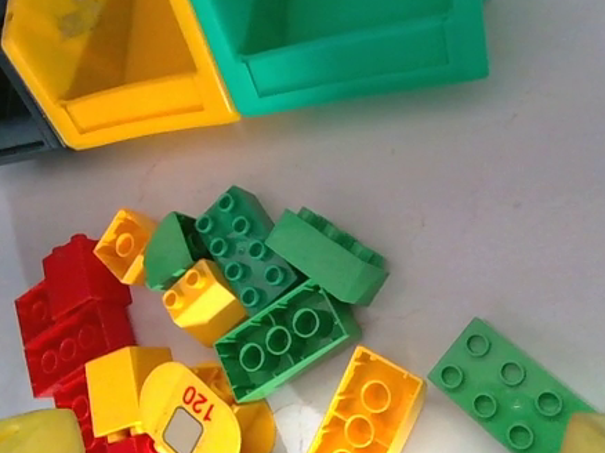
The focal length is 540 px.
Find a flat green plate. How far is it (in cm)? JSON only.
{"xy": [511, 402], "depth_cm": 20.1}
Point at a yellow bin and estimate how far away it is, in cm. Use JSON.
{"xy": [104, 37], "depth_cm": 33.7}
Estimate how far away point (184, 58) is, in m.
0.331
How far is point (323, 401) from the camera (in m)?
0.255
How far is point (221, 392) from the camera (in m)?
0.255
